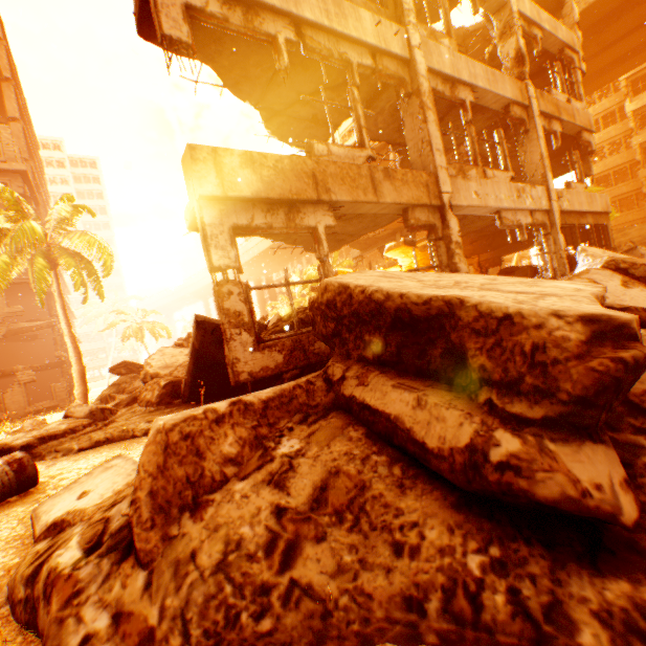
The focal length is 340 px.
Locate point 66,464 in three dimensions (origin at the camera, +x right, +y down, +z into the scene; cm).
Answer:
(-406, 224, 529)

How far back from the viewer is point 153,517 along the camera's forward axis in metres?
2.42

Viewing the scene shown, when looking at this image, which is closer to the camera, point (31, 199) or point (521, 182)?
point (521, 182)

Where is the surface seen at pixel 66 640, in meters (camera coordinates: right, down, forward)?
(-1.57, 1.94, 2.03)

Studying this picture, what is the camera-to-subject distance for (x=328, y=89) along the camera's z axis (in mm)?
7640

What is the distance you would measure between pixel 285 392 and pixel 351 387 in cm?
74

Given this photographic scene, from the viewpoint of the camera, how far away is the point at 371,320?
3359mm

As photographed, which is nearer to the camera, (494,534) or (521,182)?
(494,534)

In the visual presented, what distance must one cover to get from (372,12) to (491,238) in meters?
10.2

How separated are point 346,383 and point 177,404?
5795 millimetres

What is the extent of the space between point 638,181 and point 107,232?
79359 mm

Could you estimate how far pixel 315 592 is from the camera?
81.8 inches

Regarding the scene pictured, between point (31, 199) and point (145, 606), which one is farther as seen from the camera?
point (31, 199)

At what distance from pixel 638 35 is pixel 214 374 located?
111 feet

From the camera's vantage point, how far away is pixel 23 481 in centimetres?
430

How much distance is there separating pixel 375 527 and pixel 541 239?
10.3 metres

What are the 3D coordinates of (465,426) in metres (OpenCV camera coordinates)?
(0.94, 0.69, 2.19)

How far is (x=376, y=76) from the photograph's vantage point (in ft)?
21.3

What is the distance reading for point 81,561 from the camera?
241cm

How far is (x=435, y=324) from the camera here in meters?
2.82

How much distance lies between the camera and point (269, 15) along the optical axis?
5208 mm

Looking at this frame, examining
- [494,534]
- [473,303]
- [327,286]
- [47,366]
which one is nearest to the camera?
[494,534]

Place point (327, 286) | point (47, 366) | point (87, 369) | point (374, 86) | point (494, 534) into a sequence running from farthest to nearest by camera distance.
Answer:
point (87, 369) → point (47, 366) → point (374, 86) → point (327, 286) → point (494, 534)
